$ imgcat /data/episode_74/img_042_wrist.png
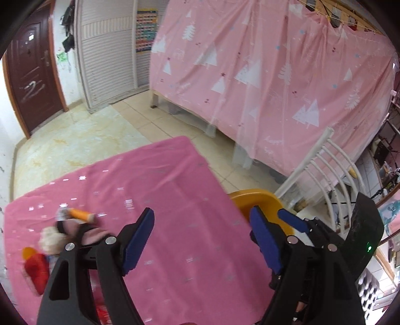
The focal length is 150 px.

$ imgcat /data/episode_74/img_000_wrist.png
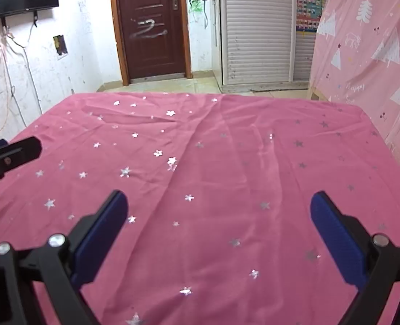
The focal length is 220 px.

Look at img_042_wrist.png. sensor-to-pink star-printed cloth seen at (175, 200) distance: 9.8 inches.
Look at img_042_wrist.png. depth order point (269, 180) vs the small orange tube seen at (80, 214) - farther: Point (269, 180).
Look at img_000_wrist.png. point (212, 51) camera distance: 91.8 inches.
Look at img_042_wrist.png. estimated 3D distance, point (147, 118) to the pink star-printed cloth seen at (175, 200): 62.1 inches.
